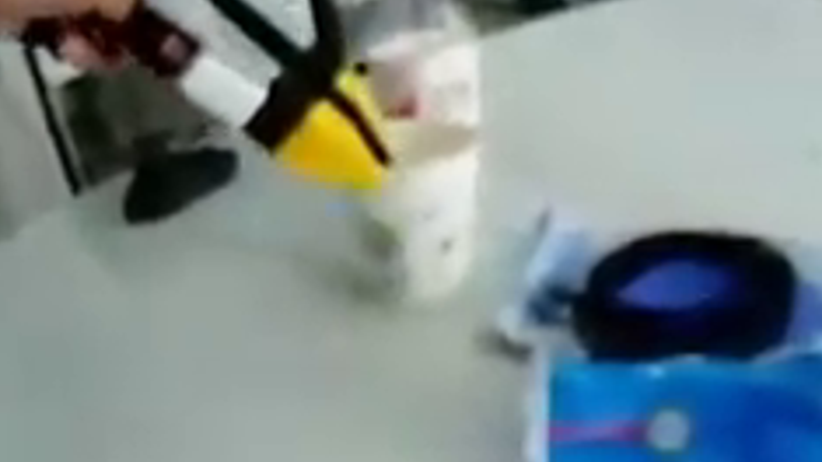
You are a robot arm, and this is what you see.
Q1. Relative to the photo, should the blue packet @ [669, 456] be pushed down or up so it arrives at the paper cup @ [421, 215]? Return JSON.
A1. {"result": "up"}

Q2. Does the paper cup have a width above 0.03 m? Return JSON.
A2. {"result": true}

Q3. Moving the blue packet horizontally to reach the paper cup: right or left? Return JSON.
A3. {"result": "left"}

